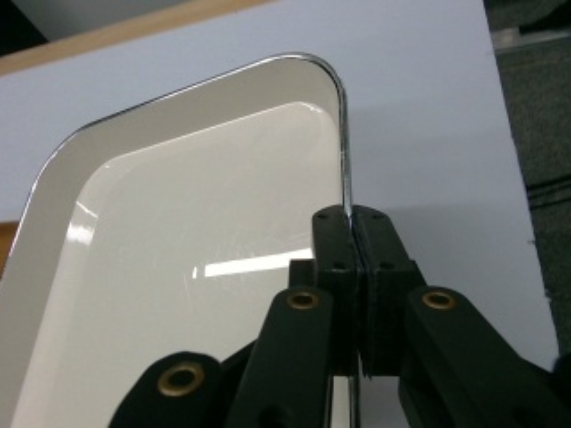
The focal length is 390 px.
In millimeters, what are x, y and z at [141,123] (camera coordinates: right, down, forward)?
(-83, -53, 232)

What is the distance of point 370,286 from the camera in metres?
0.077

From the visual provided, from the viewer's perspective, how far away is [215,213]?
0.652ft

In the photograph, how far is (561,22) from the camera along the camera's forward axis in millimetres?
980

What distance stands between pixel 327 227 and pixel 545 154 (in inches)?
37.27

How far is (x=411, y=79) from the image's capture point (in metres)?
0.226

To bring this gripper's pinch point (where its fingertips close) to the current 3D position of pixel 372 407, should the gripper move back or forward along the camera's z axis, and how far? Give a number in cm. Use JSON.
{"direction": "forward", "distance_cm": 2.6}

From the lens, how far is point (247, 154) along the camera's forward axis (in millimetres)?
206

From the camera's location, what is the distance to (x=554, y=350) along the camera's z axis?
0.128 metres

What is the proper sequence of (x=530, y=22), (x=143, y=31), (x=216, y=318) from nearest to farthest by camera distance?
(x=216, y=318)
(x=143, y=31)
(x=530, y=22)

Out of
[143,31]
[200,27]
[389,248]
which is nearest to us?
[389,248]

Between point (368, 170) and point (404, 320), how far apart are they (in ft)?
0.441

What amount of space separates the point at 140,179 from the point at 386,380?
0.579 feet

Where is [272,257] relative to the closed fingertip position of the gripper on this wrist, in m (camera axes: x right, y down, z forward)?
(-0.022, 0.013, 0.061)

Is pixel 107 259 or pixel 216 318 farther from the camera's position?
pixel 107 259

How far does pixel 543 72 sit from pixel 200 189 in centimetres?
108.5

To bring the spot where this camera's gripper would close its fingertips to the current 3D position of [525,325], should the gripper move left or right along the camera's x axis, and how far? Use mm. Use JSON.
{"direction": "right", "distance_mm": 72}

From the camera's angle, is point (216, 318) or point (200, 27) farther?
point (200, 27)

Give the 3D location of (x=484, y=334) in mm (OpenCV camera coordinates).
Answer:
(31, 19, 59)

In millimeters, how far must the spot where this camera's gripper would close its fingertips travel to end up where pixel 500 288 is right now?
80

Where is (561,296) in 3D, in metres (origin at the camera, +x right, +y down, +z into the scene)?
(0.511, 0.154, 0.678)

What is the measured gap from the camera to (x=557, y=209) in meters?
0.762

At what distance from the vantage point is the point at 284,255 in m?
0.169

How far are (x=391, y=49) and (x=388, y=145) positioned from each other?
8.4 cm

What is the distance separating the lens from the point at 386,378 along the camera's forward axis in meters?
0.139

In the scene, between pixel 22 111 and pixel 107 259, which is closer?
pixel 107 259

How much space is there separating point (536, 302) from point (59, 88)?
0.442 meters
